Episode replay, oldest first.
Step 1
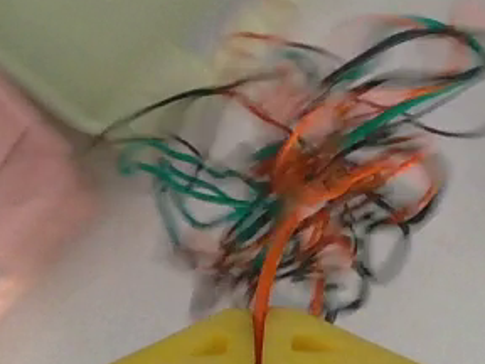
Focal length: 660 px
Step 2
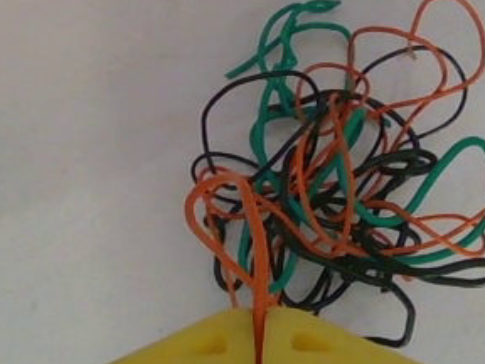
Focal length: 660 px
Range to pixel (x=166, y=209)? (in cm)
27.2 cm
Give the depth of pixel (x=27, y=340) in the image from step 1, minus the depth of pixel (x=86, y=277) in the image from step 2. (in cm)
12.2 cm
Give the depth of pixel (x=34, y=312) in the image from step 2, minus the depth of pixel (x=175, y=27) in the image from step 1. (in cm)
-17.0 cm
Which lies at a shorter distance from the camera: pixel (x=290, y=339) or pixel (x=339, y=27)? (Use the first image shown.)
pixel (x=290, y=339)
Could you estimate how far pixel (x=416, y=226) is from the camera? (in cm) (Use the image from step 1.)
37.9 cm
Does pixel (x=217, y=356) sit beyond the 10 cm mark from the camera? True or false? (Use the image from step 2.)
false
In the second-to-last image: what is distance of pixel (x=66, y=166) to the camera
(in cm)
33.0 cm
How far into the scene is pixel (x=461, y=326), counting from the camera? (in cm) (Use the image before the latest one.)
36.0 cm
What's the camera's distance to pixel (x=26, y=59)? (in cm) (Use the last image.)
28.4 cm
